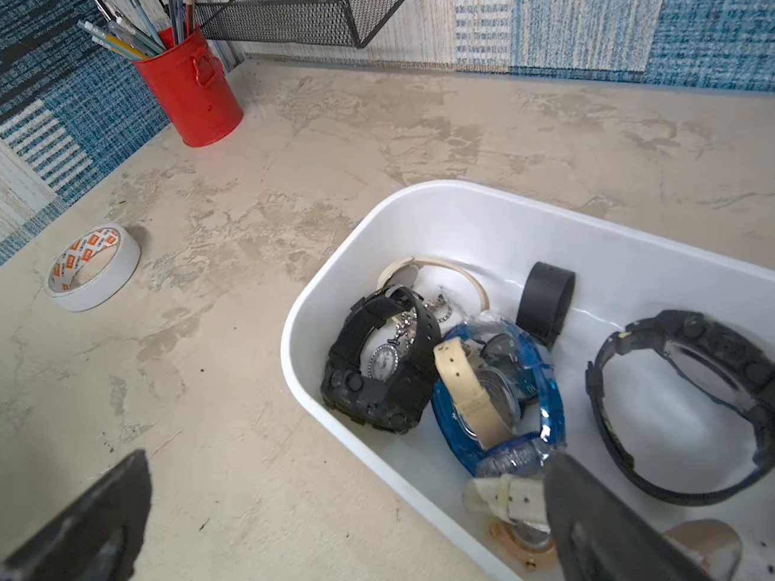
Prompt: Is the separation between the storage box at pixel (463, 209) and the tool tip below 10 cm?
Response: No.

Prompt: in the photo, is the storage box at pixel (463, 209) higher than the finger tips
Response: Yes.

